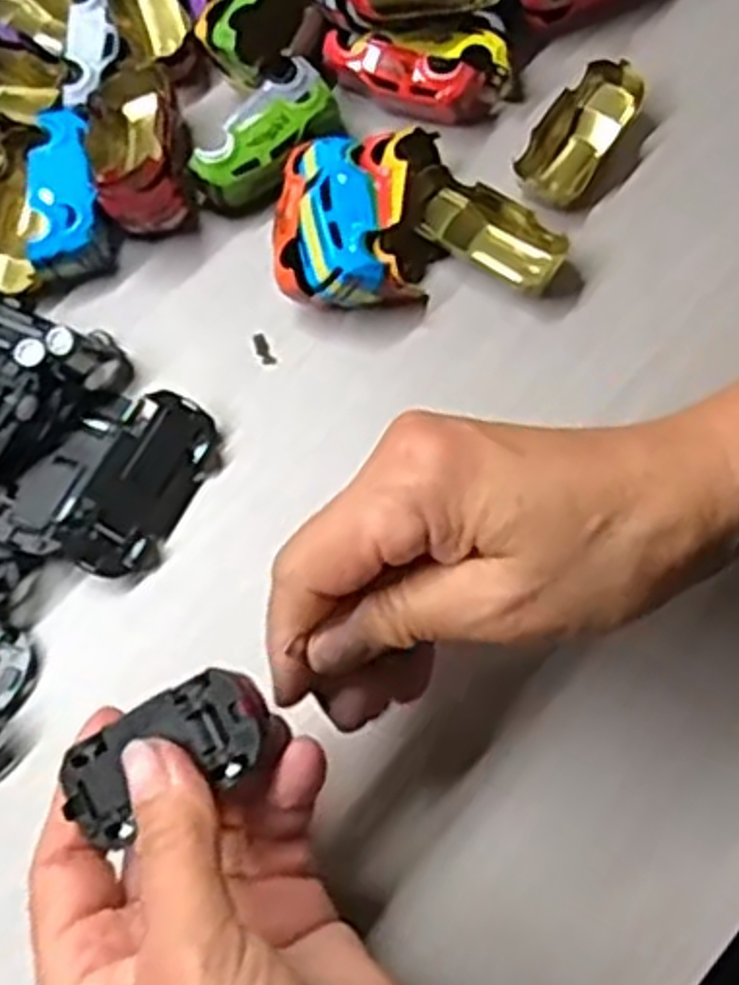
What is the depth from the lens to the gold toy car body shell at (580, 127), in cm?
43.7
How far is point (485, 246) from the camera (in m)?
0.413
